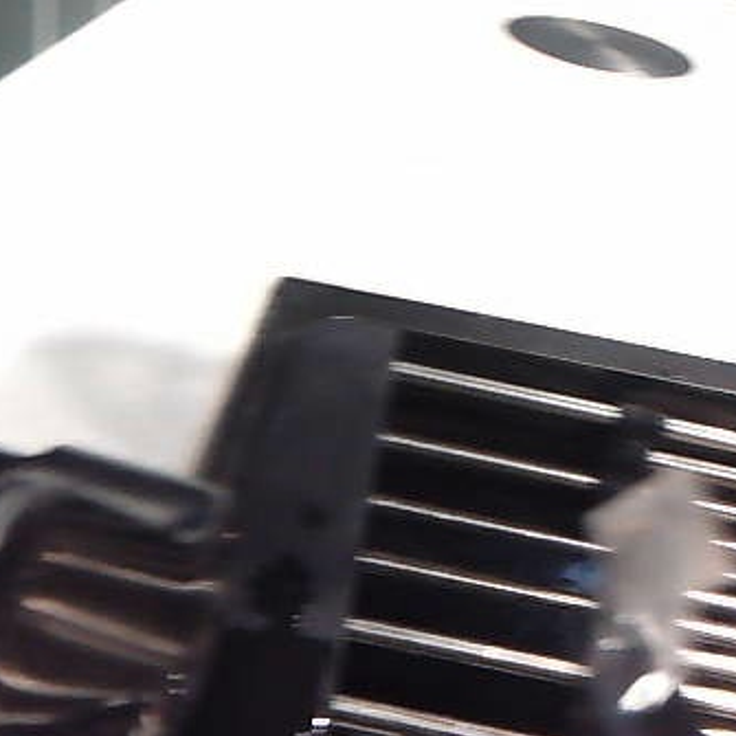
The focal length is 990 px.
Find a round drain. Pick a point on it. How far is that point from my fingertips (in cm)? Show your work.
Where the fingertips would meet: at (292, 628), depth ≈ 9.5 cm
Round drain: at (578, 40), depth ≈ 87.3 cm
Forward = object depth − fingertip depth = 87.3 − 9.5 = 77.8 cm
Right of the fingertips ≈ 17.5 cm
Down from the fingertips ≈ -20.3 cm
Straight-line distance = √(forward² + right² + down²) = √(77.8² + 17.5² + (-20.3)²) = 82.3 cm
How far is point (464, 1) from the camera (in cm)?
93.5
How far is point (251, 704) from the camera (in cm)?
22.5
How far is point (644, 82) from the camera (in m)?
0.788
